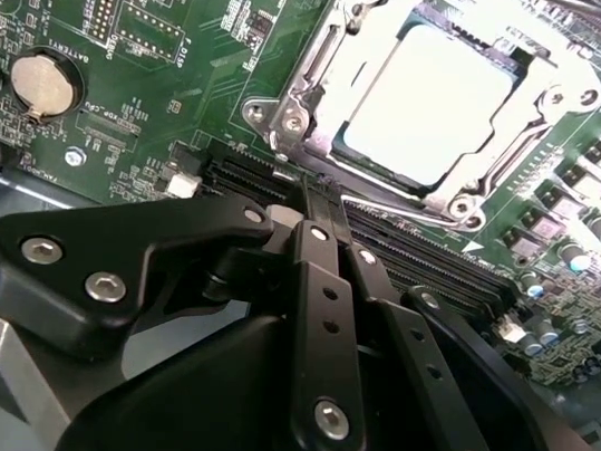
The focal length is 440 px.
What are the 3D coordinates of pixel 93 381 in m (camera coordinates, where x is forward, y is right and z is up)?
(0.066, -0.032, -0.024)

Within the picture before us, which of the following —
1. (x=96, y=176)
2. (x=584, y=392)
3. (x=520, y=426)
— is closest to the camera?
(x=520, y=426)

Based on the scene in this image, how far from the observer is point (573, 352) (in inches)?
8.65

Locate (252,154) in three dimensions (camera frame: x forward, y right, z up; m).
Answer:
(0.160, -0.018, 0.026)

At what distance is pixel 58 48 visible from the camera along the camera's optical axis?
0.455 ft

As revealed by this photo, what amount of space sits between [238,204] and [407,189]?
0.076 metres

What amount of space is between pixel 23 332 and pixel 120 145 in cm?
10.4

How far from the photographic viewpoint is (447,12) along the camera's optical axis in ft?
0.426

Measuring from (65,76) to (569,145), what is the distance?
0.563ft

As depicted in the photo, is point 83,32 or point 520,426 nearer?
point 520,426

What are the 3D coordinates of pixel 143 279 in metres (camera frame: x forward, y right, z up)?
(0.076, -0.028, -0.009)

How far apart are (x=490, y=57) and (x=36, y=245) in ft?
0.434

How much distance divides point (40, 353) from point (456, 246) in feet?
0.515

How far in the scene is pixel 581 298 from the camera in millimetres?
199

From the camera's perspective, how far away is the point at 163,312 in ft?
0.322

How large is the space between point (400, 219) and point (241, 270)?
0.088 meters

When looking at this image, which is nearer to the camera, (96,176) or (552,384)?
(96,176)

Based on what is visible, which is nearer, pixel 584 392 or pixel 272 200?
pixel 272 200

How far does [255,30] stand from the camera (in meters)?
0.136

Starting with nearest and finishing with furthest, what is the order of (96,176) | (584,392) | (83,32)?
(83,32)
(96,176)
(584,392)

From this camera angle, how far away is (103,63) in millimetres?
141

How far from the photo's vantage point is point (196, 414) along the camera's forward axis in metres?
0.062

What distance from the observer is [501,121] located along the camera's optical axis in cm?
14.6
